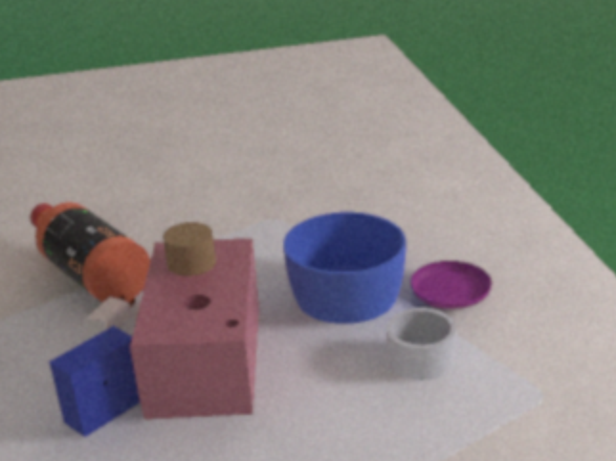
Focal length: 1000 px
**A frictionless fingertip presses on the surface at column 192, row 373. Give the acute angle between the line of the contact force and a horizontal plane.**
around 0°

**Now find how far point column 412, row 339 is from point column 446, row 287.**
around 104 mm

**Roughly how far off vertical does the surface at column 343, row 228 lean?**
around 4°

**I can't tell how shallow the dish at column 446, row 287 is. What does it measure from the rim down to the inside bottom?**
around 10 mm

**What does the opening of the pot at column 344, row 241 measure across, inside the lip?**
around 114 mm

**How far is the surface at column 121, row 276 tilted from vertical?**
around 0°

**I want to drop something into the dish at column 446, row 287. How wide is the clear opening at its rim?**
around 79 mm

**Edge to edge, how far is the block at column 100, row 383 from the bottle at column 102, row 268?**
around 123 mm

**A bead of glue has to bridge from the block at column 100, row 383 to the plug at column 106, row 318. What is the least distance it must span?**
around 76 mm

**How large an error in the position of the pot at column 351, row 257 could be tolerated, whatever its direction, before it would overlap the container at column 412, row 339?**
around 41 mm

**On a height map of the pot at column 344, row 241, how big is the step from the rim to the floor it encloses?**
around 58 mm

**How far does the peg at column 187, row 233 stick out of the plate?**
around 31 mm

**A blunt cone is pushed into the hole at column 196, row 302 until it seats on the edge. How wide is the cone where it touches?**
around 25 mm

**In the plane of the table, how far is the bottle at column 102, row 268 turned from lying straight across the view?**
around 51°

